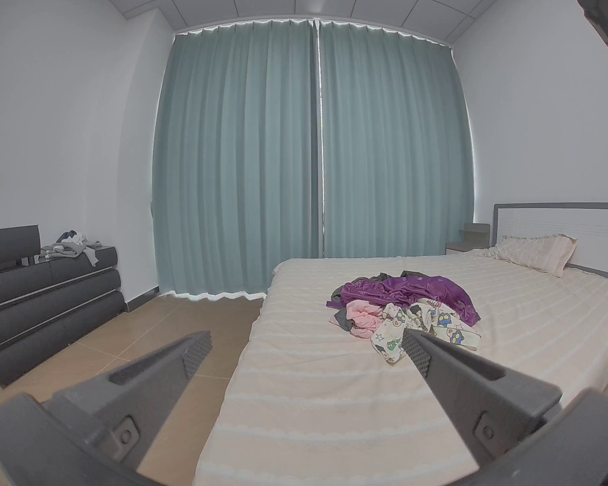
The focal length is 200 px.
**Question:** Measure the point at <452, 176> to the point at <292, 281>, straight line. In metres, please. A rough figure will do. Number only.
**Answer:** 2.0

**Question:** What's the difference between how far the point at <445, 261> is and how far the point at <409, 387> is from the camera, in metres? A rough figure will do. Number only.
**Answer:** 1.0

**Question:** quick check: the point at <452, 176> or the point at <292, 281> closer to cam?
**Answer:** point at <292, 281>

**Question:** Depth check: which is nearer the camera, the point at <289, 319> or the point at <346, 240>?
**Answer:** point at <289, 319>

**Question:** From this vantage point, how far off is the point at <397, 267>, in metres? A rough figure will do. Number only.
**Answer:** 1.2

